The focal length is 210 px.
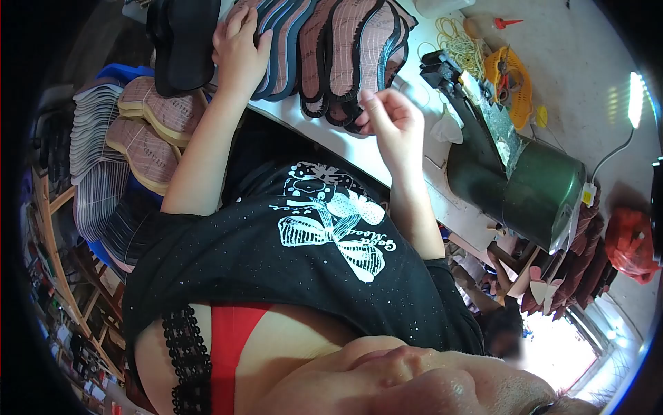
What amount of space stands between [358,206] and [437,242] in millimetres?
165

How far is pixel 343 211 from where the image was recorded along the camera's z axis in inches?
11.56

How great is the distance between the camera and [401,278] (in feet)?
0.716

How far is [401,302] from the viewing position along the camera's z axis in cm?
20.1

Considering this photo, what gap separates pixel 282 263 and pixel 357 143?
0.937ft

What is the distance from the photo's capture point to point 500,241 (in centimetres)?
107.6

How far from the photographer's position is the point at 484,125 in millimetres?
251

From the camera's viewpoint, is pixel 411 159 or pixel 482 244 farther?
pixel 482 244

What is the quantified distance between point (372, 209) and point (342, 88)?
171 mm

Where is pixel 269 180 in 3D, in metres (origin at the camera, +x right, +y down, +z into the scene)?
(-0.117, -0.051, 0.311)

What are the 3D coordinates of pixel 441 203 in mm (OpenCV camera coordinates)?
(257, -27, 521)

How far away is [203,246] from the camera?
0.545 ft

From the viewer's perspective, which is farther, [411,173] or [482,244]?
[482,244]

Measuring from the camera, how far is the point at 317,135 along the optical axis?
0.365 metres

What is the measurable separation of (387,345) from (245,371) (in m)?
0.103

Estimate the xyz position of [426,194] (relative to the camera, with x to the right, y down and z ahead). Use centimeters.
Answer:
(11.7, -2.8, 28.7)

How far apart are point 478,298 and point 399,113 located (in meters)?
1.598

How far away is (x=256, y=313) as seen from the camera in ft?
0.468

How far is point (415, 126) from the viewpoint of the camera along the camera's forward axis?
0.225 meters

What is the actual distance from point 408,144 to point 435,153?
0.262 m
